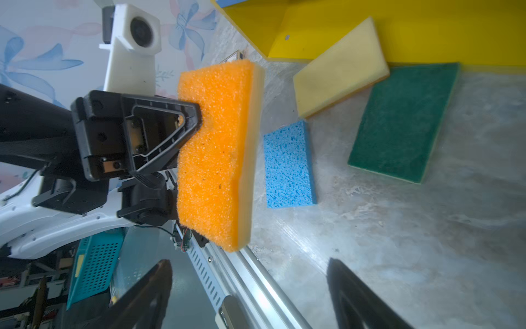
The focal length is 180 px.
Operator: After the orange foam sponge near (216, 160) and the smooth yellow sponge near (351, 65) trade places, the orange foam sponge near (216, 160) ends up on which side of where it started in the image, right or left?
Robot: right
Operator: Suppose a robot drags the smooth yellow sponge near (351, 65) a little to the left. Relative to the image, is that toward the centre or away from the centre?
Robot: toward the centre
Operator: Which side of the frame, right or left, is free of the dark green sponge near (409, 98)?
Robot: left
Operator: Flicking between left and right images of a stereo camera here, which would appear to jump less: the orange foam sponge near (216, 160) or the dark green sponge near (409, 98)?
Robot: the dark green sponge
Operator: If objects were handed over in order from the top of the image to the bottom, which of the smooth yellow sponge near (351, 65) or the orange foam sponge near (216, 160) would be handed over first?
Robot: the smooth yellow sponge
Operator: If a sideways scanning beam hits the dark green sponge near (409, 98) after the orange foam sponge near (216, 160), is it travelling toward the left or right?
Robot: right
